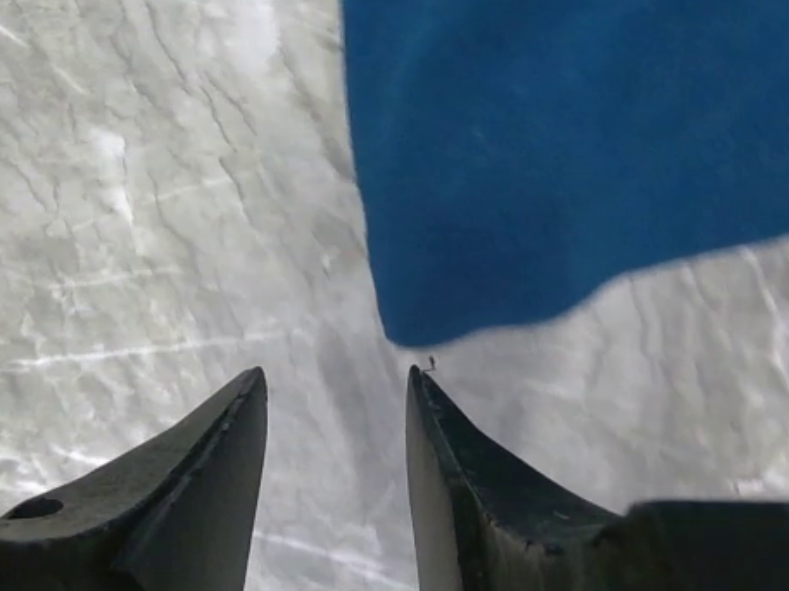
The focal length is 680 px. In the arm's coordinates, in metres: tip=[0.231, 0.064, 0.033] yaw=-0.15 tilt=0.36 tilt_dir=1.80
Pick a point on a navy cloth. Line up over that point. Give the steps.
Navy cloth: pixel (606, 85)
Spot straight below the gripper: (352, 321)
Offset right in the picture: about 0.052 m
Offset up in the picture: about 0.060 m
Picture right, in the arm's axes = (cos(yaw), sin(yaw)) = (cos(-0.15), sin(-0.15)) = (0.989, -0.149)
Picture up, in the arm's axes = (-sin(yaw), cos(yaw)) = (0.149, 0.989)
Move = offset right * picture right + offset up * picture up = 0.052 * (0.989, -0.149) + 0.060 * (0.149, 0.989) = (0.060, 0.052) m
New position = tip + move = (0.231, 0.064) + (0.060, 0.052) = (0.291, 0.116) m
Distance to move = sqrt(0.060^2 + 0.052^2) = 0.079 m
Lined up before the move (within 0.02 m)? 0.079 >= 0.02, so no
